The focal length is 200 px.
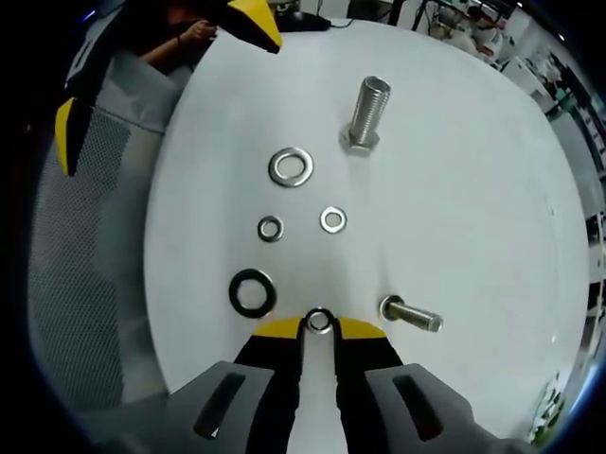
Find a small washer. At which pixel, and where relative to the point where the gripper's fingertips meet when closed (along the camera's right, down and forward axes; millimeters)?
[320, 320], offset (3, -1, 2)

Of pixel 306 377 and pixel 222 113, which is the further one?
pixel 222 113

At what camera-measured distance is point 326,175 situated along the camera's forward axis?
151mm

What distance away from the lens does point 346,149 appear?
0.156 m

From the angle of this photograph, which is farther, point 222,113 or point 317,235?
point 222,113

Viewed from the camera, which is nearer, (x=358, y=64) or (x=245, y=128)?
(x=245, y=128)

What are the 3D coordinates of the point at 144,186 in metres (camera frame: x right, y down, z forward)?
(-0.172, -0.046, 0.151)

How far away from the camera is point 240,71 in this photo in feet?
0.617

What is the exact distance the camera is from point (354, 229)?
141 mm

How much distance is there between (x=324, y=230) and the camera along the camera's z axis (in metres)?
0.141

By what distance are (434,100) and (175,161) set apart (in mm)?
304

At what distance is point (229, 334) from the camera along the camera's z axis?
125mm

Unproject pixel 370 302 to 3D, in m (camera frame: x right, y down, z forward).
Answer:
(0.042, 0.050, 0.130)

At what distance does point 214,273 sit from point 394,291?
132mm

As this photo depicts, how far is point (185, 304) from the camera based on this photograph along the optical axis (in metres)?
0.129

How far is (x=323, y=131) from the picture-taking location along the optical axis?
160 millimetres

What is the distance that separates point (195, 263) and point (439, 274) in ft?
0.629

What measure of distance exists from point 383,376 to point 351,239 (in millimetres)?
98
